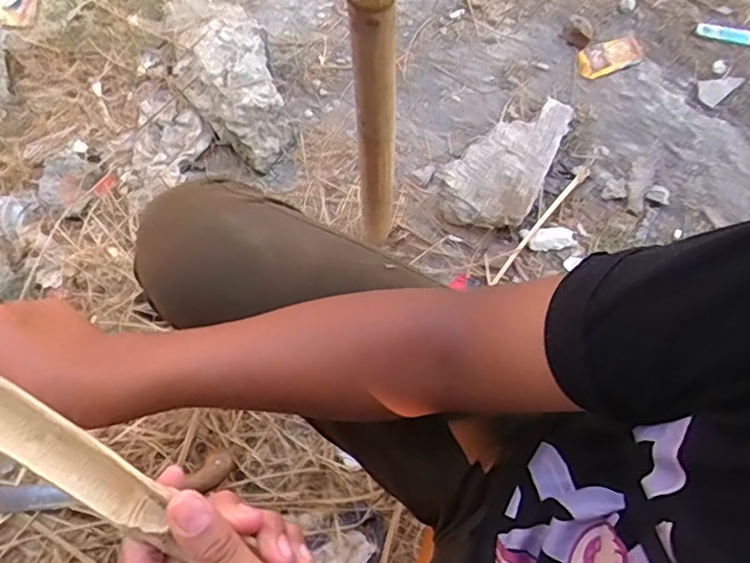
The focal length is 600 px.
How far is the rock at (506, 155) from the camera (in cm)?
94.8
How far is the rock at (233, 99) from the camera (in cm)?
101.0
